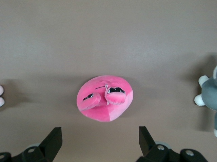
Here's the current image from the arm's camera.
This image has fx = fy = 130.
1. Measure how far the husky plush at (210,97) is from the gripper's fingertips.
42 cm
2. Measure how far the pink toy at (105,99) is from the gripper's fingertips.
19 cm
